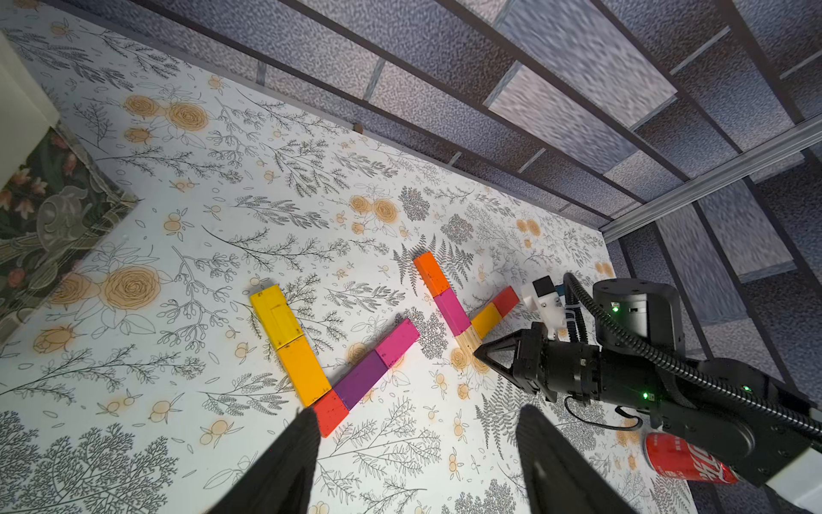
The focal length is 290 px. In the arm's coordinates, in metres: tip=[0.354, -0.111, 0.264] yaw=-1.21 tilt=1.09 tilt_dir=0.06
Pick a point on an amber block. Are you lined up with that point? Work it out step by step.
Amber block: at (302, 371)
Where the gripper would land if lowered vertically: (288, 432)
Offset right in the picture ≈ 0.001 m
Offset up in the picture ≈ 0.050 m
Picture right, in the arm's axes = (cos(yaw), sin(yaw)) = (cos(-1.21), sin(-1.21)) = (0.353, -0.936)
Picture up, in the arm's axes = (-sin(yaw), cos(yaw)) = (0.936, 0.353)
Move = offset right × picture right + offset up × picture up = 0.001 × (0.353, -0.936) + 0.050 × (0.936, 0.353) = (0.047, 0.017) m
Target = tip + move = (0.354, -0.111) + (0.047, 0.017) = (0.401, -0.094) m
Length of the move = √(0.047² + 0.017²) = 0.050 m
Lined up (within 0.02 m)? 0.050 ≥ 0.02, so no
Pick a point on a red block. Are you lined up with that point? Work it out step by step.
Red block: at (331, 412)
Where the gripper would land if lowered vertically: (288, 432)
Offset right in the picture ≈ 0.035 m
Offset up in the picture ≈ 0.017 m
Picture right, in the arm's axes = (cos(yaw), sin(yaw)) = (cos(-1.21), sin(-1.21)) = (0.353, -0.936)
Picture up, in the arm's axes = (-sin(yaw), cos(yaw)) = (0.936, 0.353)
Move = offset right × picture right + offset up × picture up = 0.035 × (0.353, -0.936) + 0.017 × (0.936, 0.353) = (0.028, -0.027) m
Target = tip + move = (0.354, -0.111) + (0.028, -0.027) = (0.382, -0.138) m
Length of the move = √(0.028² + (-0.027)²) = 0.039 m
Lined up (within 0.02 m)? 0.039 ≥ 0.02, so no
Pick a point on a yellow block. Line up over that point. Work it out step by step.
Yellow block: at (275, 318)
Where the gripper would land if lowered vertically: (288, 432)
Offset right in the picture ≈ -0.036 m
Offset up in the picture ≈ 0.095 m
Picture right, in the arm's axes = (cos(yaw), sin(yaw)) = (cos(-1.21), sin(-1.21)) = (0.353, -0.936)
Picture up, in the arm's axes = (-sin(yaw), cos(yaw)) = (0.936, 0.353)
Move = offset right × picture right + offset up × picture up = -0.036 × (0.353, -0.936) + 0.095 × (0.936, 0.353) = (0.076, 0.067) m
Target = tip + move = (0.354, -0.111) + (0.076, 0.067) = (0.430, -0.044) m
Length of the move = √(0.076² + 0.067²) = 0.101 m
Lined up already (within 0.02 m)? 0.101 ≥ 0.02, so no
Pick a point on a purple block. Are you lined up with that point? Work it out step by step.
Purple block: at (360, 378)
Where the gripper would land if lowered vertically: (288, 432)
Offset right in the picture ≈ 0.063 m
Offset up in the picture ≈ 0.049 m
Picture right, in the arm's axes = (cos(yaw), sin(yaw)) = (cos(-1.21), sin(-1.21)) = (0.353, -0.936)
Picture up, in the arm's axes = (-sin(yaw), cos(yaw)) = (0.936, 0.353)
Move = offset right × picture right + offset up × picture up = 0.063 × (0.353, -0.936) + 0.049 × (0.936, 0.353) = (0.068, -0.042) m
Target = tip + move = (0.354, -0.111) + (0.068, -0.042) = (0.422, -0.153) m
Length of the move = √(0.068² + (-0.042)²) = 0.080 m
Lined up (within 0.02 m)? 0.080 ≥ 0.02, so no
